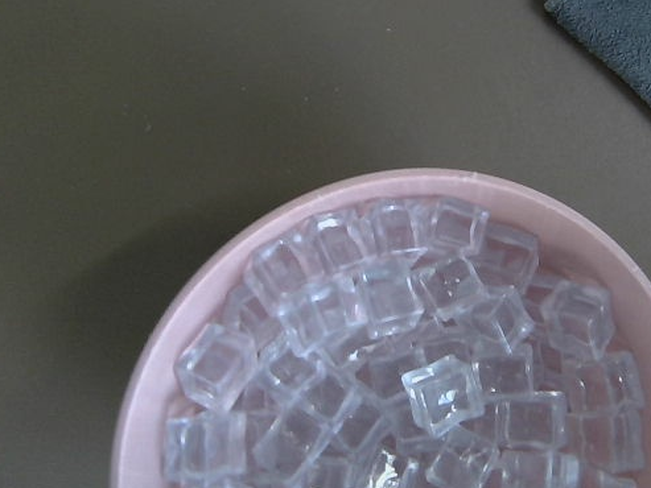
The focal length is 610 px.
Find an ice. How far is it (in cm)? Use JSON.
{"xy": [217, 366], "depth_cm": 23.2}
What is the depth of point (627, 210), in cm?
32.4
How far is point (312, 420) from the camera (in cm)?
24.7
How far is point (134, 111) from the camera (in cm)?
28.6
